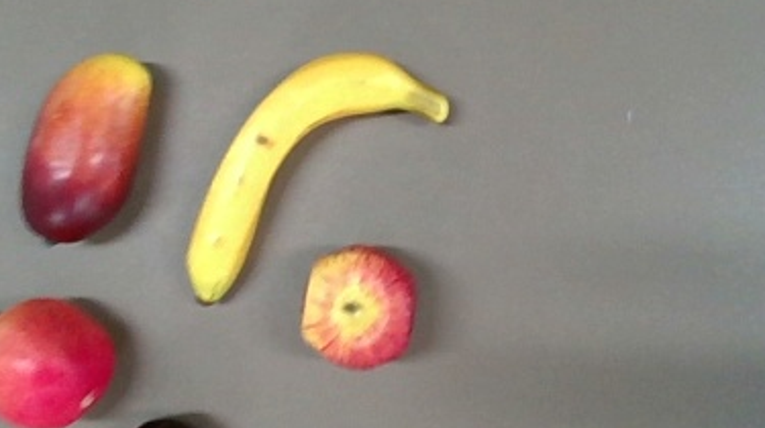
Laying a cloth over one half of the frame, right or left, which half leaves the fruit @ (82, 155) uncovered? Right.
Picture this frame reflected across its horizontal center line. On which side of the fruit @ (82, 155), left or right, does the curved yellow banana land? Right.
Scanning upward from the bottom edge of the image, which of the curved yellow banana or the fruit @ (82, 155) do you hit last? The curved yellow banana.
